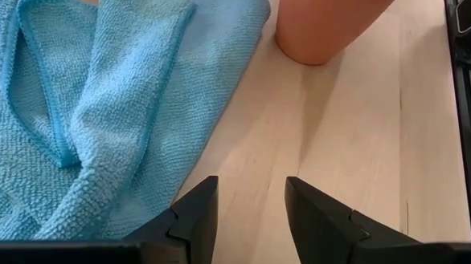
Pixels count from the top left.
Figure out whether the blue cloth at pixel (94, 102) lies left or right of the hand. Left.
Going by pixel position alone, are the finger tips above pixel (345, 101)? No.
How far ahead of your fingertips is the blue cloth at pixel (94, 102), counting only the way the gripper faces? 0.039 metres.
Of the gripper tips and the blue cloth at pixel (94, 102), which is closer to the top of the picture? The blue cloth at pixel (94, 102).
